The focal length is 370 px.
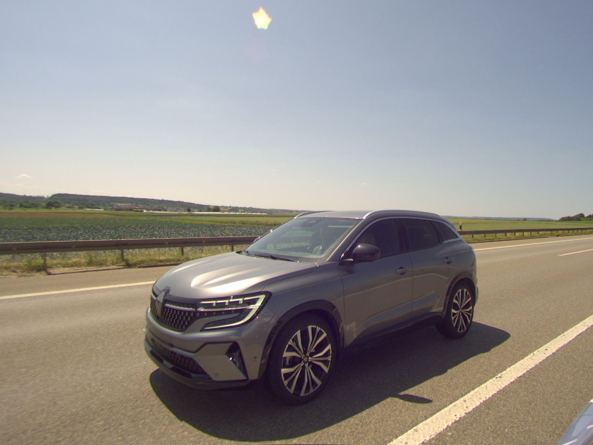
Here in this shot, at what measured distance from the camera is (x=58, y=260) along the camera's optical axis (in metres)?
11.7

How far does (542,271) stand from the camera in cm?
1102

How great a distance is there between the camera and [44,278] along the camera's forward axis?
9.50 m

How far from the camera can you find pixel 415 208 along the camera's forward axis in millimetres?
4523

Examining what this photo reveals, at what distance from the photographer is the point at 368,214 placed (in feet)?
14.9

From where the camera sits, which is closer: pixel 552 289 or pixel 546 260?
pixel 552 289

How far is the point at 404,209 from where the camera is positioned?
4409 millimetres

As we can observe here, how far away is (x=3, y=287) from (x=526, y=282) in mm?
12070

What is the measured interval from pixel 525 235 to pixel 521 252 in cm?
1751

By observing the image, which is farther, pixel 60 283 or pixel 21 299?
pixel 60 283

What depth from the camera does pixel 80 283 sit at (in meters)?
8.77

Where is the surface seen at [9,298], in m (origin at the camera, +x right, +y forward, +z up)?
(-5.49, 7.22, -1.39)

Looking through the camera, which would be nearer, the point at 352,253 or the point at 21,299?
the point at 352,253

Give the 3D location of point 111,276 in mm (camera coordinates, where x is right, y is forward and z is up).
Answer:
(-4841, 9799, -1354)

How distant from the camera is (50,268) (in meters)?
10.8

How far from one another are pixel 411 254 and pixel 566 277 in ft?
26.7

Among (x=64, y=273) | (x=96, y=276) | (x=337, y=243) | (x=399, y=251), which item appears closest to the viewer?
(x=399, y=251)

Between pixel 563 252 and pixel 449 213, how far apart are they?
15.3 m

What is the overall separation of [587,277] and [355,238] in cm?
829

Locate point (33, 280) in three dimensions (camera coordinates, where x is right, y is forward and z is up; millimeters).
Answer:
(-6359, 9115, -1356)

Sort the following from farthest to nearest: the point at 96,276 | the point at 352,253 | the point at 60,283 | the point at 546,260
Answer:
the point at 546,260 > the point at 96,276 > the point at 60,283 > the point at 352,253

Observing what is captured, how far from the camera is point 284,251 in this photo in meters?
4.84

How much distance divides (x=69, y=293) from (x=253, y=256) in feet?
17.5
